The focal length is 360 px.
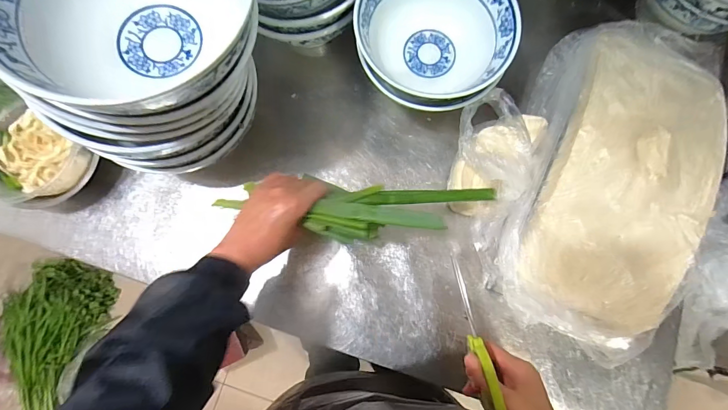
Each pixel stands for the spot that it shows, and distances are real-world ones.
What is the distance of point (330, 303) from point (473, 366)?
21.0 centimetres

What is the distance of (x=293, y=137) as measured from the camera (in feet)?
1.81

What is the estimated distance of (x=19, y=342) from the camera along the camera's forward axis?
1.08 metres

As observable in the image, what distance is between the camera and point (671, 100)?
0.49 meters

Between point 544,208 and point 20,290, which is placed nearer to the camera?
point 544,208

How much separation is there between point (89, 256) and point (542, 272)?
61.9 centimetres

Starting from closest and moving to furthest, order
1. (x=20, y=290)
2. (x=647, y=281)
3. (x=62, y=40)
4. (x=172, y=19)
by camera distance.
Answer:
1. (x=62, y=40)
2. (x=172, y=19)
3. (x=647, y=281)
4. (x=20, y=290)

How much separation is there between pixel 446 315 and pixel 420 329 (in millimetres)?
42

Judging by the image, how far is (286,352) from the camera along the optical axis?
120.2 cm

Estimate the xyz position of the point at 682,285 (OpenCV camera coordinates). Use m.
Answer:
(0.394, 0.099, 0.447)

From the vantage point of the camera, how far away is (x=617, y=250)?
0.45 meters

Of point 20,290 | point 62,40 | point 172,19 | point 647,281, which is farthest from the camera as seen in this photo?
point 20,290

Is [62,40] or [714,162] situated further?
[714,162]

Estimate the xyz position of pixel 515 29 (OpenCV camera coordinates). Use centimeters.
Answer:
(18.1, -20.9, 43.0)

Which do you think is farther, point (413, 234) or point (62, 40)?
point (413, 234)

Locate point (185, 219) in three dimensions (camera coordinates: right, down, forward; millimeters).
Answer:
(-257, 21, 520)

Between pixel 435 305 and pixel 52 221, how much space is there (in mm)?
565

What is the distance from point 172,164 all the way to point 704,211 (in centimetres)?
64.3

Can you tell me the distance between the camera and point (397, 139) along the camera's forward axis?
54.7 cm

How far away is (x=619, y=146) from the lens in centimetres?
45.6

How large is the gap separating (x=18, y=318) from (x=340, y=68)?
4.268 feet

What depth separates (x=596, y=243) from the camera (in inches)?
17.42

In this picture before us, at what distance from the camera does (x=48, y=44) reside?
0.31 m
